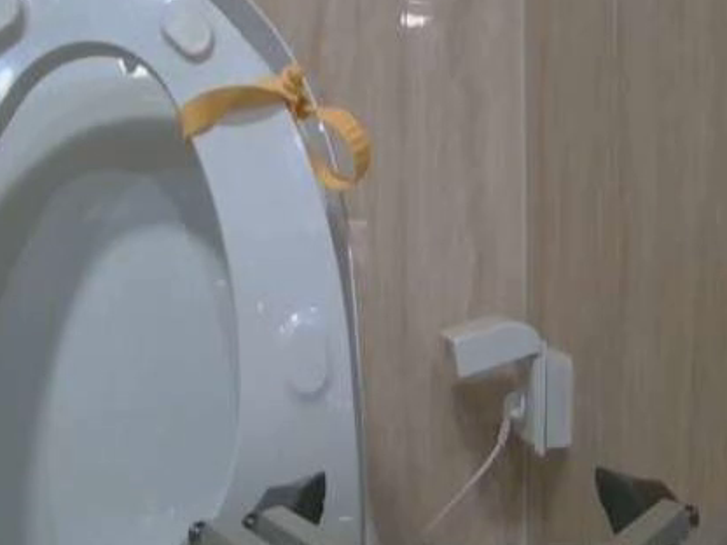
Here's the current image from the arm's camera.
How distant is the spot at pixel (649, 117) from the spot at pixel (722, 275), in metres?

0.167 m.

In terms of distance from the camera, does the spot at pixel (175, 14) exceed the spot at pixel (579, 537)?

No.

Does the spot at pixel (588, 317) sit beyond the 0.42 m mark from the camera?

Yes.

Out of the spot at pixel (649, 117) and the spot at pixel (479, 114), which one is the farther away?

The spot at pixel (479, 114).

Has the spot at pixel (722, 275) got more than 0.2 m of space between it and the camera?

Yes.

